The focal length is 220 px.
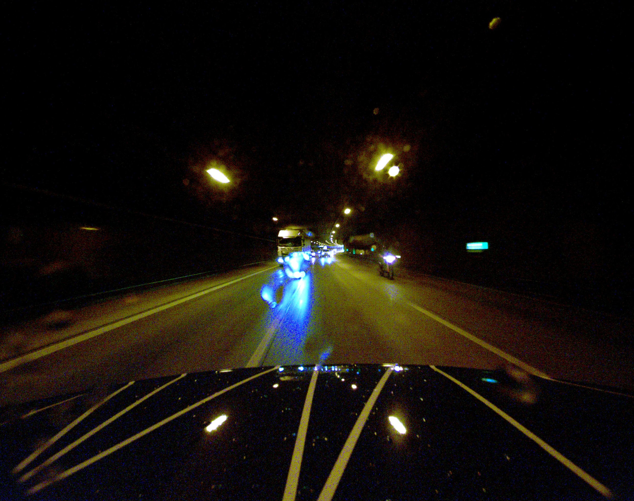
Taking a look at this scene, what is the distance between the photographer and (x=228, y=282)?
12.4m

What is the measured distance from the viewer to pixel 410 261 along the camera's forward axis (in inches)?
732

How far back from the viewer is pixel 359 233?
42903 millimetres

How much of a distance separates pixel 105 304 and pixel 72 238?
102 inches

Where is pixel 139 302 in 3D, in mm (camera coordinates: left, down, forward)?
(6387, 1768, 7932)

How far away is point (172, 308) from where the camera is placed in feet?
22.8

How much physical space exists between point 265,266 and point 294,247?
16.5 ft

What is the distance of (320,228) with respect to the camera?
33885mm

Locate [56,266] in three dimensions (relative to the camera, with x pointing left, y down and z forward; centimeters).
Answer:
(842, 44, 716)

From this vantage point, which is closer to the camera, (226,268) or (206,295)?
(206,295)

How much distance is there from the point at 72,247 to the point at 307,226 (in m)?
24.4

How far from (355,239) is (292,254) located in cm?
2812

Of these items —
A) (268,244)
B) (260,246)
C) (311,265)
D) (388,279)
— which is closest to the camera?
(388,279)

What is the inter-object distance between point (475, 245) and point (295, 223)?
19.5m

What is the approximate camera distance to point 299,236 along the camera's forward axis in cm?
2251

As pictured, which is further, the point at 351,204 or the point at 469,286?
the point at 351,204

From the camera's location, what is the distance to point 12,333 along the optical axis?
16.8ft

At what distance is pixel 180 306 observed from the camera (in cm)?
718

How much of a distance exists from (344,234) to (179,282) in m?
46.4

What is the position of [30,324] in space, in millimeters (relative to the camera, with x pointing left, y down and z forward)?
(7261, 1813, 5614)

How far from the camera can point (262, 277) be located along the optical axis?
14.9 m

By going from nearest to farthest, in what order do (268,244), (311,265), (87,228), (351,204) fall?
(87,228) < (351,204) < (311,265) < (268,244)

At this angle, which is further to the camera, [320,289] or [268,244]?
[268,244]
